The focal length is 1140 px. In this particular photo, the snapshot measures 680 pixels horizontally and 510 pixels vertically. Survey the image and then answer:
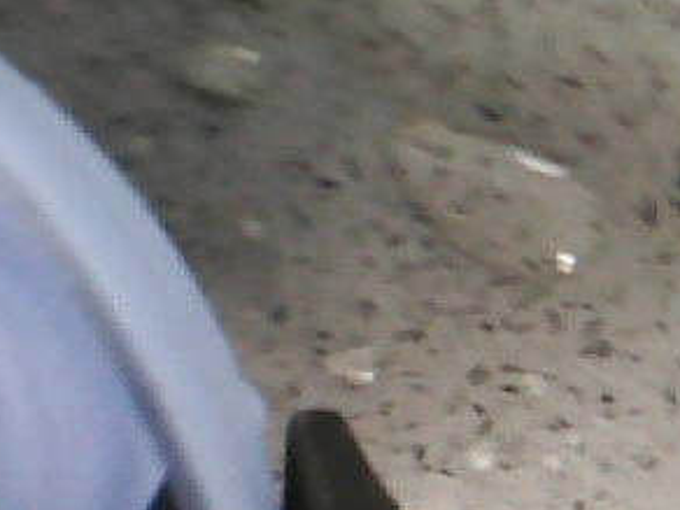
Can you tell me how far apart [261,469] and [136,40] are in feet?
0.239

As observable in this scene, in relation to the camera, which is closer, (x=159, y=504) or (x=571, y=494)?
(x=159, y=504)

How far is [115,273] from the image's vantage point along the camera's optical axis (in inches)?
5.62

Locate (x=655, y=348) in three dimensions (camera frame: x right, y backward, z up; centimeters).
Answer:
(4.0, -14.9, -1.2)

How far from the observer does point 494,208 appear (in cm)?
15.1

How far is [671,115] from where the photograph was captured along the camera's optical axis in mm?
145

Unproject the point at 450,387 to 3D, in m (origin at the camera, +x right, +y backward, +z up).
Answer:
(0.015, -0.155, -0.018)

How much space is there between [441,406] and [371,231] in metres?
0.025

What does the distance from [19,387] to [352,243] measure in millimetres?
49

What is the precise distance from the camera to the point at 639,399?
5.92 inches

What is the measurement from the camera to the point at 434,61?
15.0 cm

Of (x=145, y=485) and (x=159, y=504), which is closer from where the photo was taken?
(x=159, y=504)

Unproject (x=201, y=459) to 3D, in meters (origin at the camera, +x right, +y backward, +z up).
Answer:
(-0.013, -0.103, -0.018)

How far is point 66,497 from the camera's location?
0.492ft

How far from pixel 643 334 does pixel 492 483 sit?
2.8 cm

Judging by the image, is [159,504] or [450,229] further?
[450,229]

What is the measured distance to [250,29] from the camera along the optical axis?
0.153 metres

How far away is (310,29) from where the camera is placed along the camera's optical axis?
152 millimetres

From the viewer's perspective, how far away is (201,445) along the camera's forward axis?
4.19 inches

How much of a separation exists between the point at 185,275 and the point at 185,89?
26mm

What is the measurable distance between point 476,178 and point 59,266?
5.6 centimetres
